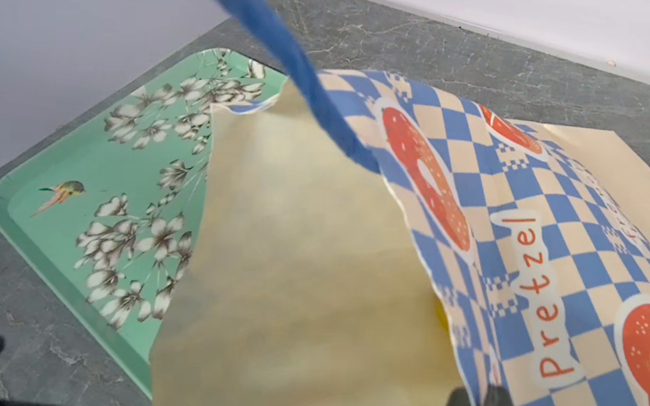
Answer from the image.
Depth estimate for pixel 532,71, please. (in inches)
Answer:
21.6
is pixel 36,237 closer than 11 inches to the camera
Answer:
no
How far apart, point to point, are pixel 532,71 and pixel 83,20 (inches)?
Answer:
24.3
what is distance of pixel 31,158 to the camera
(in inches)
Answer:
28.6
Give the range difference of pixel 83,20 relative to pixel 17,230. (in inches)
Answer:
5.6
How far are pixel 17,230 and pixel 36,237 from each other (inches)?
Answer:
1.1
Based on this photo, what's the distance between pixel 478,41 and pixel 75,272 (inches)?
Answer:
19.9
